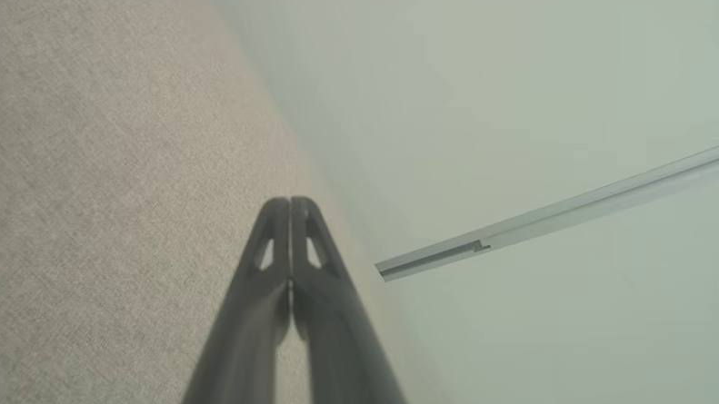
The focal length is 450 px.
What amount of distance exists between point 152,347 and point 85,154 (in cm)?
9.0

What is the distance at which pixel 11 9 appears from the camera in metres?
0.167

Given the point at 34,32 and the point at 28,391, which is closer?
the point at 28,391

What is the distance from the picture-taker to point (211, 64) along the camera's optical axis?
1.040 feet

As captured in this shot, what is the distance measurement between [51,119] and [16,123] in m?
0.016

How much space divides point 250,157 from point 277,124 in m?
0.078

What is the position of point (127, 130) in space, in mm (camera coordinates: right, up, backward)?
(-117, 35, -213)

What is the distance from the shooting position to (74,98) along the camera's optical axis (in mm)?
186

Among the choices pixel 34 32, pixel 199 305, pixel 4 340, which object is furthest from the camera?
pixel 199 305

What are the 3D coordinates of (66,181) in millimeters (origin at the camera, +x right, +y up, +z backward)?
(-121, 8, -173)

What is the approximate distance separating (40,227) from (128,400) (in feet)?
0.254

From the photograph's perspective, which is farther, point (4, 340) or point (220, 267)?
point (220, 267)

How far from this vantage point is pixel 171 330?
20.5 cm

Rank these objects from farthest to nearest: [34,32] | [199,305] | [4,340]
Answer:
[199,305], [34,32], [4,340]

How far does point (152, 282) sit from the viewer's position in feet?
0.660

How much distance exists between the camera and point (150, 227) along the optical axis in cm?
20.9

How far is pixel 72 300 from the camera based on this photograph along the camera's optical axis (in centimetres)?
16.4

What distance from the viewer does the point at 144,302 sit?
0.195m

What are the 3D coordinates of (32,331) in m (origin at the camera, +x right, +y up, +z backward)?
(-0.114, -0.047, -0.148)

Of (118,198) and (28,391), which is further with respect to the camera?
(118,198)

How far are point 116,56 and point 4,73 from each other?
7.0 centimetres

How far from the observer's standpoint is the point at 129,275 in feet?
0.628
